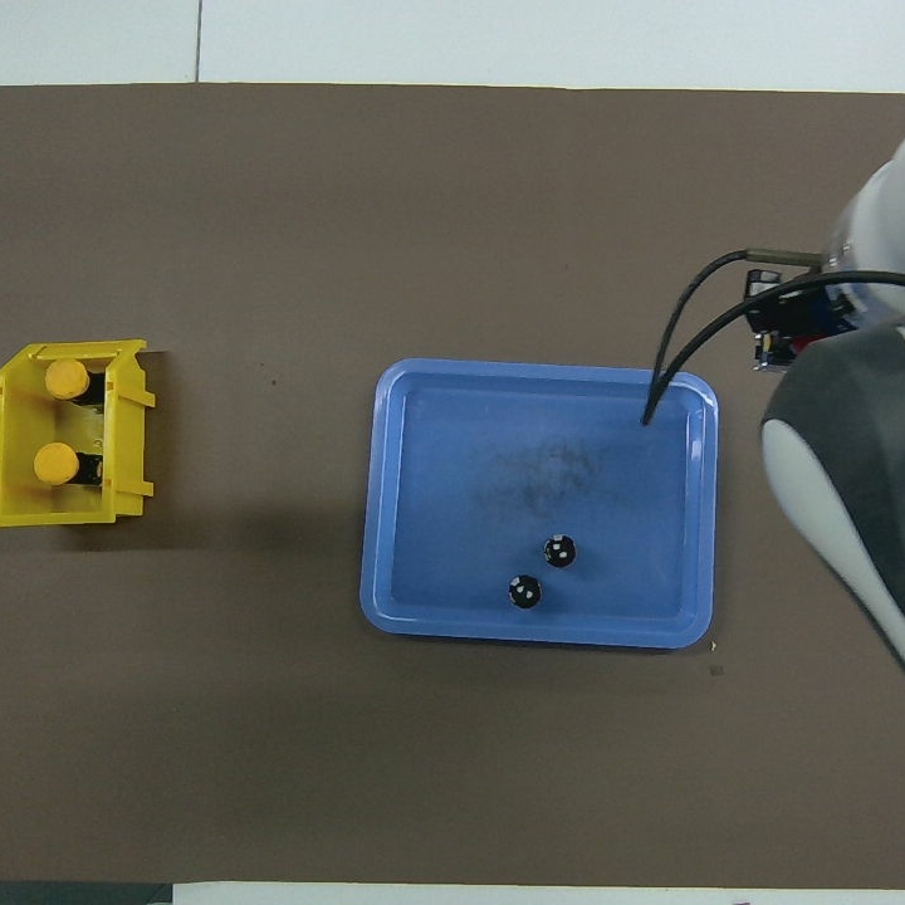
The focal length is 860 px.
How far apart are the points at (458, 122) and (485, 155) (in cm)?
4.4
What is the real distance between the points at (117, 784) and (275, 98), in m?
0.697
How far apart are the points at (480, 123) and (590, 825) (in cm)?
70.6
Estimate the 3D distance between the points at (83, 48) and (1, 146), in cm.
13.5
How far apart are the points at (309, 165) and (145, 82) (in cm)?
19.6
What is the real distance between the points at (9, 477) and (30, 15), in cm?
50.8
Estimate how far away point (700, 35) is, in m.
0.912
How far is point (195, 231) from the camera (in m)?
0.882
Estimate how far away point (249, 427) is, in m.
0.862
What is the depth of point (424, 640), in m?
0.833
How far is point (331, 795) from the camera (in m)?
0.818
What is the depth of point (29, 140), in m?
0.893
